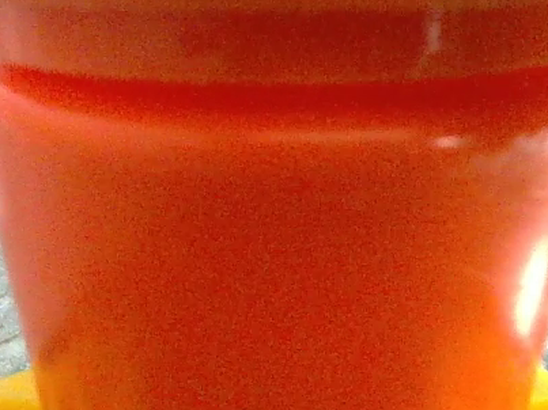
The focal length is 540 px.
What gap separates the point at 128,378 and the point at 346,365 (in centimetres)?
2.0

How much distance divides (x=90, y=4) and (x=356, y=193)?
0.03 metres

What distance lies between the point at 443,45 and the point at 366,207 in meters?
0.01

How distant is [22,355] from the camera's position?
37.5cm

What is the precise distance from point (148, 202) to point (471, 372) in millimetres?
33

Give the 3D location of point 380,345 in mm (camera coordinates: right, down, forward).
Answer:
(9, 12, 46)

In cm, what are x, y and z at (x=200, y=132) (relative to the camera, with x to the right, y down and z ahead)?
(-0.6, -0.5, 4.0)

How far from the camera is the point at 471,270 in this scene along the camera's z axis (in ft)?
0.15

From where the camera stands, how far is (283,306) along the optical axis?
4.4cm

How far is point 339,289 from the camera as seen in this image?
0.144 ft

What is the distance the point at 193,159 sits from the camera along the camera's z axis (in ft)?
0.13

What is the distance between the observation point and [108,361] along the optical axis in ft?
0.16

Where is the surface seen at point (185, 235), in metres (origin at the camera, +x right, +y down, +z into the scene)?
(-0.007, 0.002, 0.043)

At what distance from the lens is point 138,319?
4.7cm

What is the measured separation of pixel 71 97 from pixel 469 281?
37 mm

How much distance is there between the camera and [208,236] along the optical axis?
4.2cm

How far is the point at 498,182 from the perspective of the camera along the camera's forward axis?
4.2 centimetres
